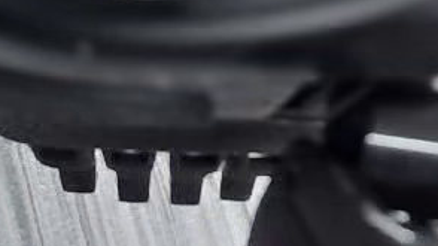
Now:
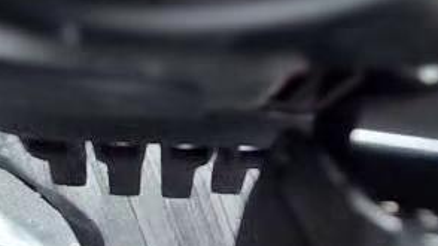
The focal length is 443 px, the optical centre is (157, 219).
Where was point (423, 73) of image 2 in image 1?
moved
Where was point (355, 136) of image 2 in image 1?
moved
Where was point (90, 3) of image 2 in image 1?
moved
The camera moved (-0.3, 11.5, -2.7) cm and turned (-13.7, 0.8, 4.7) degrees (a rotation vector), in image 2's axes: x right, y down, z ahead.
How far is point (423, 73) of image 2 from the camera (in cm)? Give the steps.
In image 1: it moved, so can't triangulate
Depth by eye ≈ 5.3 cm
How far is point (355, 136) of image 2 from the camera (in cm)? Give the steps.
In image 1: it moved, so can't triangulate
Depth by eye ≈ 5.6 cm
